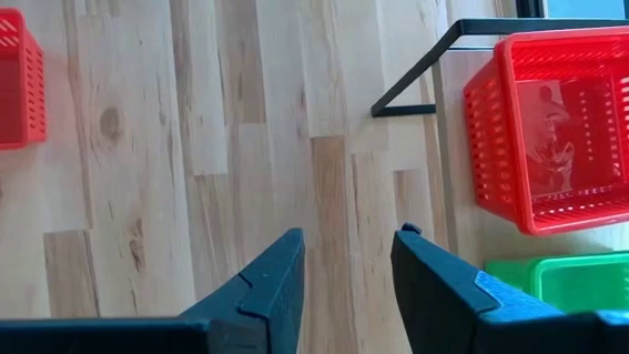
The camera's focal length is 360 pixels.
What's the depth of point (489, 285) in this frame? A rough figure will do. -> The camera sees point (489, 285) at a depth of 7 centimeters.
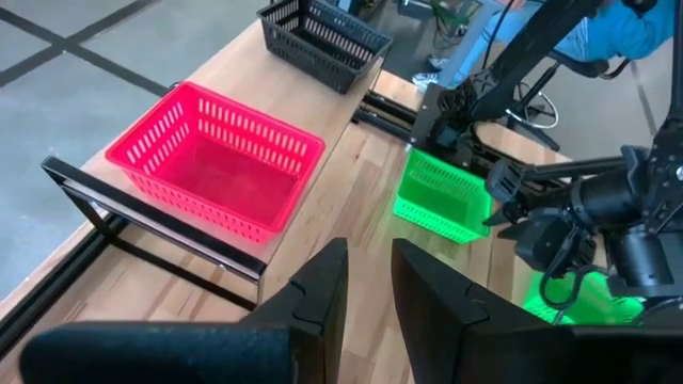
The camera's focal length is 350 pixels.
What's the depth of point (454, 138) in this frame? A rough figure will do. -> The camera sees point (454, 138) at a depth of 64 centimeters.
